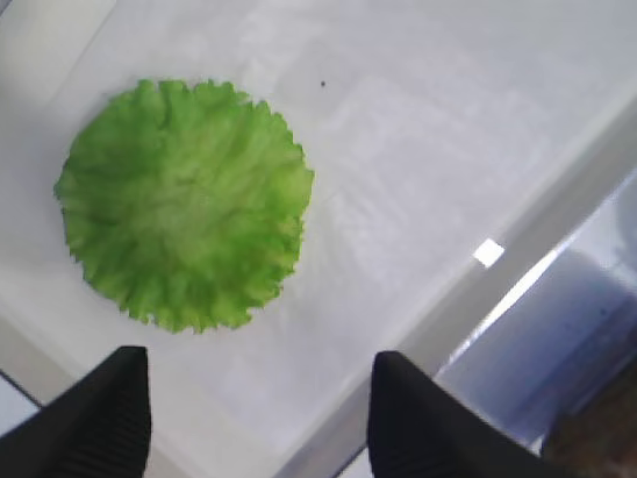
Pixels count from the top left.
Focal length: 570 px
Operator: What's the fingertip-to-target distance if the target is the cabbage seen at (184, 186) in m?
Robot: about 0.157 m
